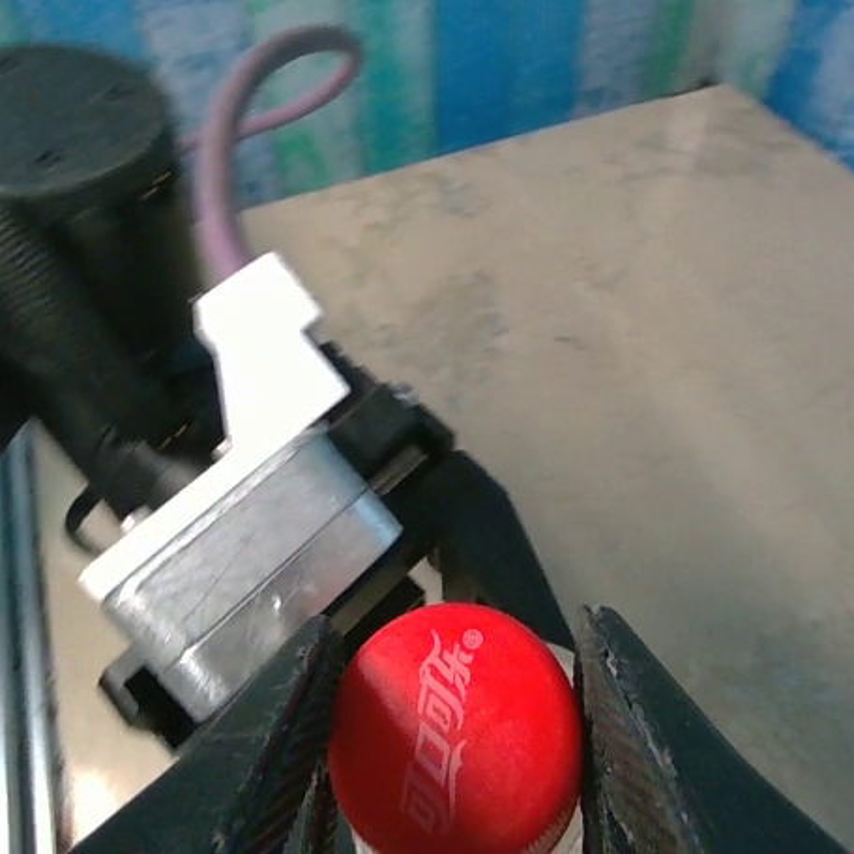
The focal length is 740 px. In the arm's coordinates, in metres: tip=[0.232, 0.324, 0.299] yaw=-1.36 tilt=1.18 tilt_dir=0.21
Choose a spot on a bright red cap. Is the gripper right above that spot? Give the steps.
Bright red cap: at (454, 733)
Spot straight below the gripper: (461, 650)
Offset right in the picture ≈ 0.000 m
Offset up in the picture ≈ -0.011 m
Picture right, in the arm's axes = (cos(yaw), sin(yaw)) = (cos(-1.36), sin(-1.36)) = (0.209, -0.978)
Picture up, in the arm's axes = (-sin(yaw), cos(yaw)) = (0.978, 0.209)
Move = offset right * picture right + offset up * picture up = 0.000 * (0.209, -0.978) + (-0.011) * (0.978, 0.209) = (-0.011, -0.002) m
New position = tip + move = (0.232, 0.324) + (-0.011, -0.002) = (0.221, 0.322) m
Distance to move = sqrt((-0.011)^2 + (-0.002)^2) = 0.011 m
Lined up (within 0.02 m)? 0.011 < 0.02, so yes
